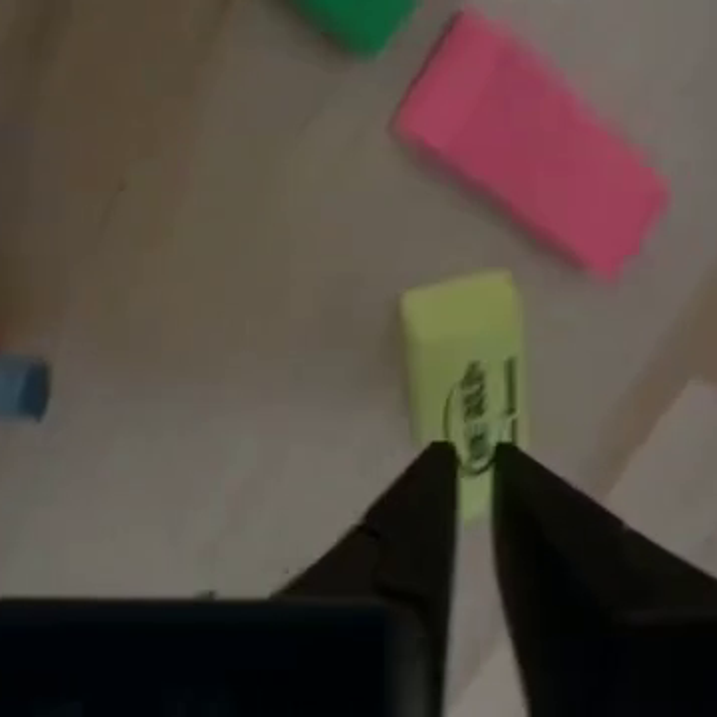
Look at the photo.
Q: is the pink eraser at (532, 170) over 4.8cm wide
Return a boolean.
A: false
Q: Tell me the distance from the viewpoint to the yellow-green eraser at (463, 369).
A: 12.1cm
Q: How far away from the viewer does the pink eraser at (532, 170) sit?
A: 10.7cm
